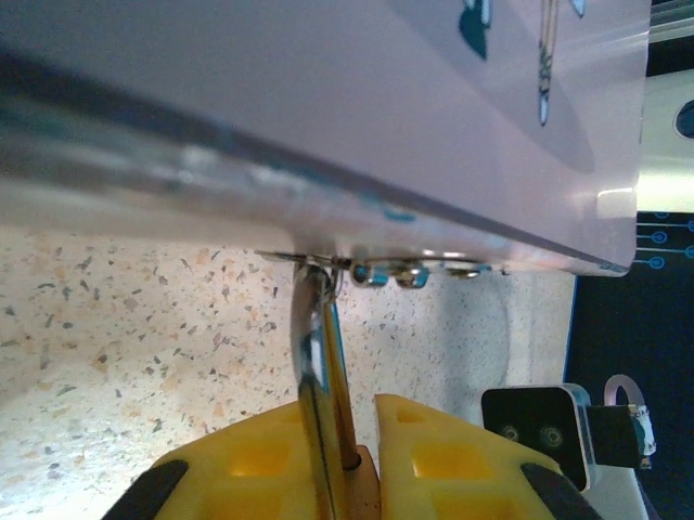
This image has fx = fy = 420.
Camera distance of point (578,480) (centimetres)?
Looks like 16.3 cm.
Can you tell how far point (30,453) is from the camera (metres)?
Looks like 0.091 m.
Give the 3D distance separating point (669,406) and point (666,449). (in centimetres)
It's about 5.5 cm.
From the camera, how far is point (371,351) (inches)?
7.6 in.
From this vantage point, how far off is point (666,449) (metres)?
0.550 m or so.
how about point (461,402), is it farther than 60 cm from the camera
nope
